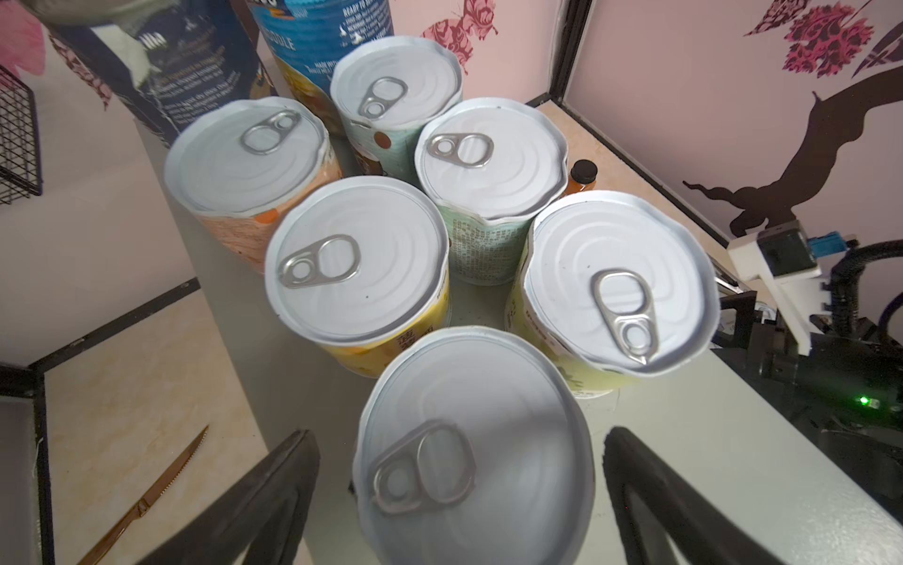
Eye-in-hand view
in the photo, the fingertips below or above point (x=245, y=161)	Below
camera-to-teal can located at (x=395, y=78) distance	0.18 m
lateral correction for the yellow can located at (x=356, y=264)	Left
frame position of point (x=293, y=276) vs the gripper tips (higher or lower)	Higher
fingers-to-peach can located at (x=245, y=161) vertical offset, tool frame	Up by 0.06 m
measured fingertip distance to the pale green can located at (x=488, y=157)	0.12 m
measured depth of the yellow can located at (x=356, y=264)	0.13 m
